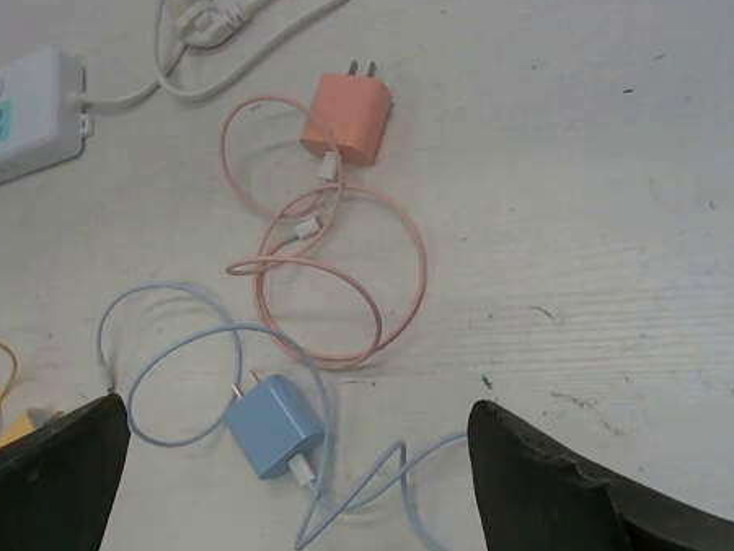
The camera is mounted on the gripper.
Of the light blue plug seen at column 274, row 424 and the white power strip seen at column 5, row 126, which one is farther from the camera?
the white power strip
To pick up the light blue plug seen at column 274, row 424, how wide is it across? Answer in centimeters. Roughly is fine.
4 cm
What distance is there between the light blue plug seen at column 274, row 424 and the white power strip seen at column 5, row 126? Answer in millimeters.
318 mm
